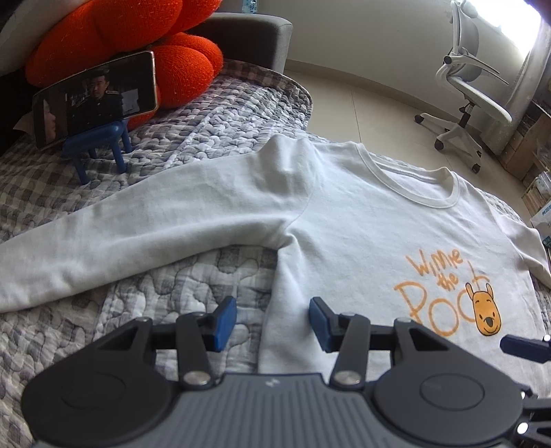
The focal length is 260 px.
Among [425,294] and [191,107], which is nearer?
[425,294]

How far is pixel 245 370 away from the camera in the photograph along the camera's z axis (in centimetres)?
14.3

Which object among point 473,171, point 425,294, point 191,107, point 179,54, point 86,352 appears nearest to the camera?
point 86,352

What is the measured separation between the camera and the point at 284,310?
0.518 ft

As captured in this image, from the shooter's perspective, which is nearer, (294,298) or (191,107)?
(294,298)

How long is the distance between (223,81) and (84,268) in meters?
0.445

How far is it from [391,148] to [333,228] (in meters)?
1.192

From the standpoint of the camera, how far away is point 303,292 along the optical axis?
0.564 feet

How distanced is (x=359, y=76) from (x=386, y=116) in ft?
1.712

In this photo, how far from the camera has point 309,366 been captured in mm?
142

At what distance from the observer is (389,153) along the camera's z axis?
3.658ft

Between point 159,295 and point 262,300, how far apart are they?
0.243 ft

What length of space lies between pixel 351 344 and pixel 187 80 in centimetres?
38.0

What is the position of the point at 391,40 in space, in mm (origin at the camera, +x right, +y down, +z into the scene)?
(887, -1505, 1310)

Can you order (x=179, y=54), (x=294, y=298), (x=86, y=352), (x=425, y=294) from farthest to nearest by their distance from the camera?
1. (x=179, y=54)
2. (x=425, y=294)
3. (x=294, y=298)
4. (x=86, y=352)

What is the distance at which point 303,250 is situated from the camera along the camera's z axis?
19.0cm

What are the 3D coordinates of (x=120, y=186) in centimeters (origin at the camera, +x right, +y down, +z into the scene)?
(-16.5, -6.2, 24.1)

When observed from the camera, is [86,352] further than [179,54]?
No

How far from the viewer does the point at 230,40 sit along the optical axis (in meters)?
0.420

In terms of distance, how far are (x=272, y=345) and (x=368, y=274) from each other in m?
0.095

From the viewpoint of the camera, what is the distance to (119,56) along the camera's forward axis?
0.868 feet

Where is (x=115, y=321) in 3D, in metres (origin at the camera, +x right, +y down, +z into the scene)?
(-0.110, 0.055, 0.152)

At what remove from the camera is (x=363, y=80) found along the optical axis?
1628mm
